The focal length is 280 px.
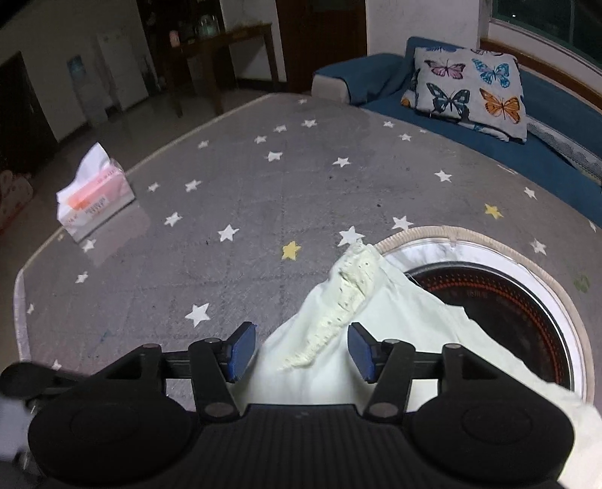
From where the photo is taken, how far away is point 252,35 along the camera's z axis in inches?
72.57

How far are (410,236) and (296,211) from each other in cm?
12.6

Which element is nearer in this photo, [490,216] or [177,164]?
[490,216]

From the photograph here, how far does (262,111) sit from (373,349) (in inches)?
21.71

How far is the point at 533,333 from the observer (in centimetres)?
19.0

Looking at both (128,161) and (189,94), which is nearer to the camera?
(128,161)

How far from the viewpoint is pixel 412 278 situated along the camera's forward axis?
24.3cm

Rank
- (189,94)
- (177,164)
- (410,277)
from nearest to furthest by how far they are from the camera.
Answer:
1. (410,277)
2. (177,164)
3. (189,94)

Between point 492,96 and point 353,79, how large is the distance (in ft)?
2.322

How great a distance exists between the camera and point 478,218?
0.279 meters

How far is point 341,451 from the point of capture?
0.145ft

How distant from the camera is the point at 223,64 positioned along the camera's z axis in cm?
250.9

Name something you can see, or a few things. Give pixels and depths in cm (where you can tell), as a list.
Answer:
- yellow star [291,250]: 27.5 cm
- round recessed burner [519,300]: 21.3 cm
- blue sofa [557,151]

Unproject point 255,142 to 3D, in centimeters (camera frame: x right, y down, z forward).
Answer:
(-7.5, -19.3, 42.6)

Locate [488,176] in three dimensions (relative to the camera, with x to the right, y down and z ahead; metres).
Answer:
(0.272, -0.121, 0.327)

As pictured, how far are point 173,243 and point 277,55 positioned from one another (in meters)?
2.632

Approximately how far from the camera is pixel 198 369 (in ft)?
0.239

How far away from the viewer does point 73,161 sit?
2.401m
